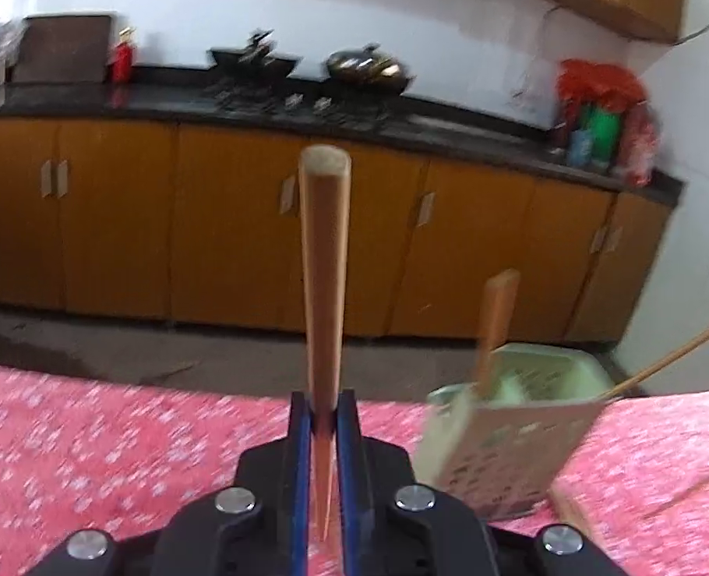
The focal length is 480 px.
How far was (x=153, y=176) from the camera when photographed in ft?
4.255

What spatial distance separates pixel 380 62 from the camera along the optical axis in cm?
145.4

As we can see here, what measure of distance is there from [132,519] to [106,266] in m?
1.294

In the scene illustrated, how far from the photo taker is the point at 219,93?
1.502 meters

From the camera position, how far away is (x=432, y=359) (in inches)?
68.54

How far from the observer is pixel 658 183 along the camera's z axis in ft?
5.747

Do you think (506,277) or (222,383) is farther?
(506,277)

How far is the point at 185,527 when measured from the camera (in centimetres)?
7.1

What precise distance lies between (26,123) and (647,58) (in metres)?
2.561

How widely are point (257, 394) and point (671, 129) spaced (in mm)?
2013

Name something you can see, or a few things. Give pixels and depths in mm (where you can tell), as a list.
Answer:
- dark counter carrying black woks (149, 97)
- flat wooden utensil handle (497, 326)
- pink floral cloth (12, 482): 283 mm
- worktop run orange-brown kitchen cabinets (107, 225): 1335 mm

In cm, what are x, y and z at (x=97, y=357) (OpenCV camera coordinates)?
(-81.9, 22.3, 136.8)

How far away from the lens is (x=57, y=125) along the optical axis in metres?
1.158

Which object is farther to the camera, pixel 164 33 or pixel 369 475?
pixel 164 33

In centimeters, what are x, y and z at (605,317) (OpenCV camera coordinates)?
(110.3, 12.7, 189.3)

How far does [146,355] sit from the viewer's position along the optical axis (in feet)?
4.718

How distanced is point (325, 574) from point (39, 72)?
1.977 m

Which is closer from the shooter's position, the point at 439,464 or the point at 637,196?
the point at 439,464
